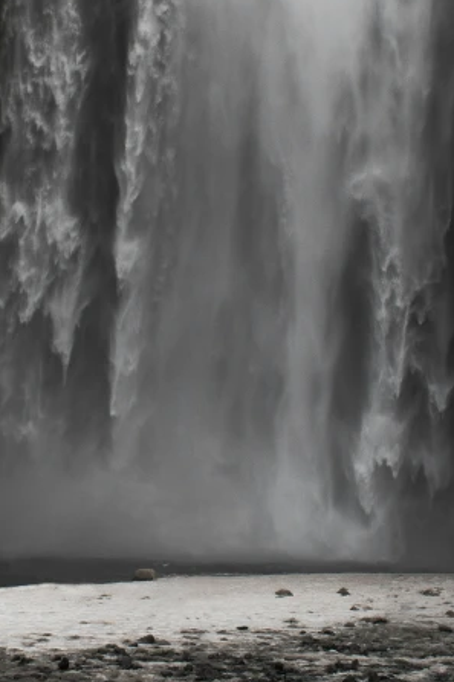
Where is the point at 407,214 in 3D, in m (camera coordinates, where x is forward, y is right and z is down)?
(25.53, 4.54, -3.17)

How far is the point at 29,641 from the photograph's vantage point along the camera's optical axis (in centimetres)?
1008

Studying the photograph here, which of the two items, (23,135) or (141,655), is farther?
(23,135)

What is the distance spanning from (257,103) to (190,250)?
430 cm

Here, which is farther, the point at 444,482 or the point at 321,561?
the point at 444,482

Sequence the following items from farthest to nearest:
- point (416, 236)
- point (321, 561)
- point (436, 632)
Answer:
point (416, 236)
point (321, 561)
point (436, 632)

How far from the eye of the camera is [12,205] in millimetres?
26598

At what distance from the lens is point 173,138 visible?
26.7 metres

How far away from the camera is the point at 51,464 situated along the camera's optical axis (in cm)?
2610

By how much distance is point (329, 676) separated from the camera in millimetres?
8591

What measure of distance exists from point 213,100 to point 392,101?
4714mm

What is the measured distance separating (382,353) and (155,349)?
5844mm

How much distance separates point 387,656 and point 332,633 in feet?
4.81

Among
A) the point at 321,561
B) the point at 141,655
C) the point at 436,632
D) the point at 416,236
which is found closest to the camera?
the point at 141,655

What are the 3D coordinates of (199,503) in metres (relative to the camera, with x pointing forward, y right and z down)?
(25.22, -0.68, 4.04)

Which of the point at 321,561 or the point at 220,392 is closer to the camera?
the point at 321,561

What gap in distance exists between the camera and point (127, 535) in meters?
23.3

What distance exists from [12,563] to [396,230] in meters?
12.6

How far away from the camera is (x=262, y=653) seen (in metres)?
9.64

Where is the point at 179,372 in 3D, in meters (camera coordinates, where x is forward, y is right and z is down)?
(26.63, -1.24, 0.82)

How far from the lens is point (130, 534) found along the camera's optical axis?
23370mm

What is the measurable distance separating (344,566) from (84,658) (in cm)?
1217

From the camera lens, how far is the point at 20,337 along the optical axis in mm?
26269
